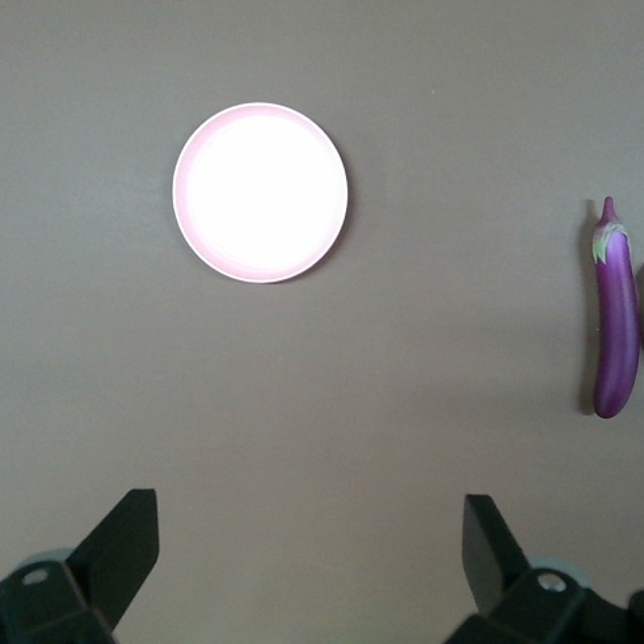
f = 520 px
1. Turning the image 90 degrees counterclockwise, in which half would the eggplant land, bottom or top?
top
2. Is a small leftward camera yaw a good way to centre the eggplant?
no
